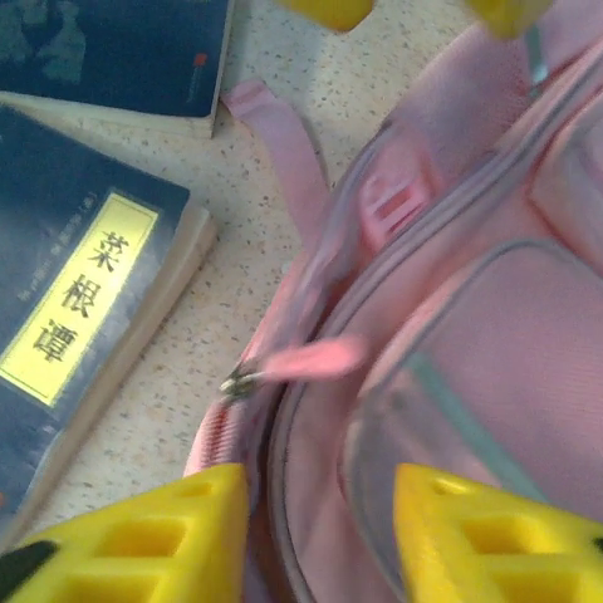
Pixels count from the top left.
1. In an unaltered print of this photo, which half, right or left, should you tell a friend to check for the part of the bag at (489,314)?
Right
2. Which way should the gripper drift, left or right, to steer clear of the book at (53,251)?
Right
